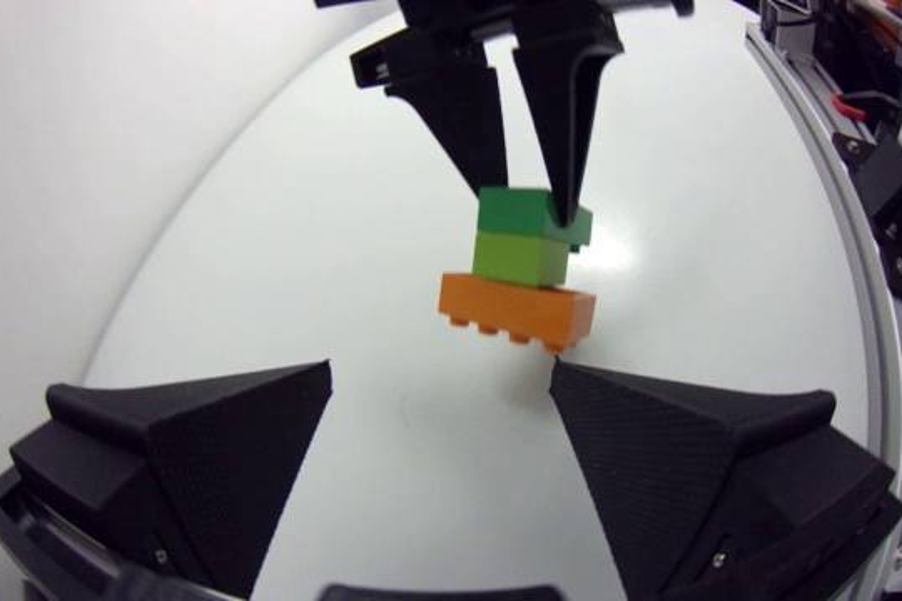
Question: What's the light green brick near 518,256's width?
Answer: 1.9 centimeters.

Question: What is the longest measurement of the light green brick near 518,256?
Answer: 4.0 centimeters.

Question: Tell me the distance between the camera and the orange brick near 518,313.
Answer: 14.6 centimeters.

